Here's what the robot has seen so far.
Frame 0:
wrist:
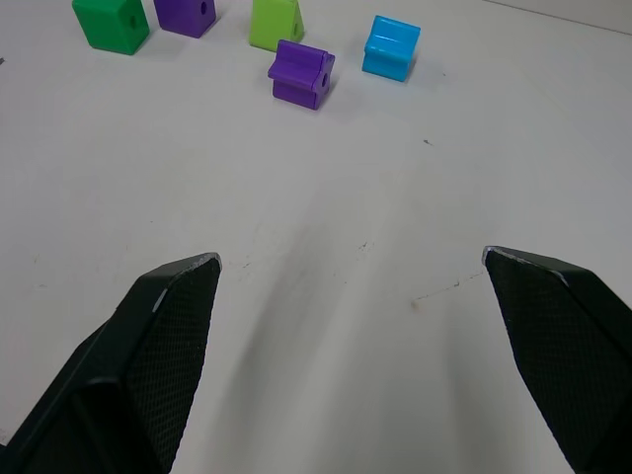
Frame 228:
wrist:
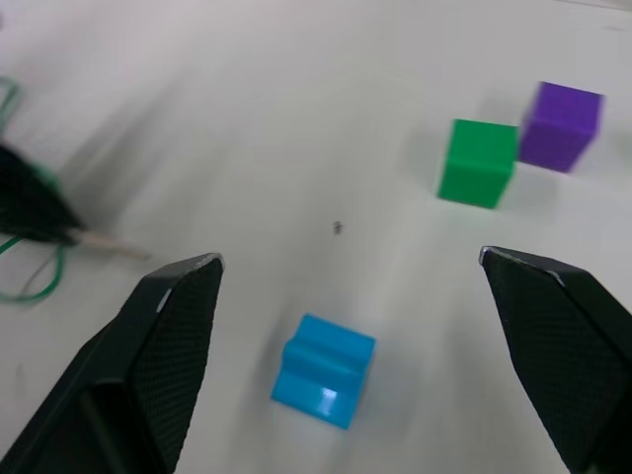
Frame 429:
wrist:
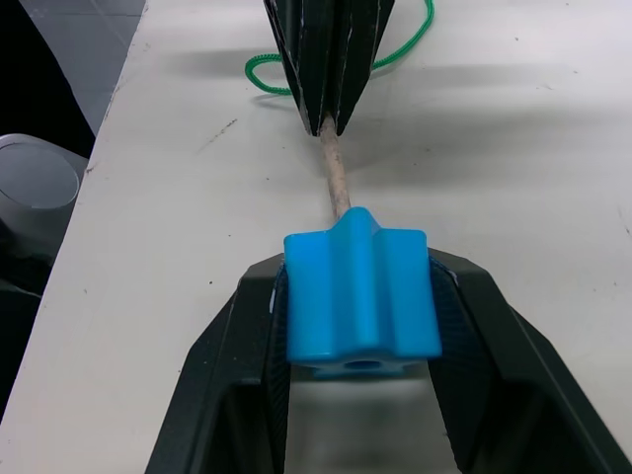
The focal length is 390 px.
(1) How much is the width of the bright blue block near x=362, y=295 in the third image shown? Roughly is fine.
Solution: 3 centimetres.
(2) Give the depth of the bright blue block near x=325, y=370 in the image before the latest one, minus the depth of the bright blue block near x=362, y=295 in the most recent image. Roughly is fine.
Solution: 7 centimetres.
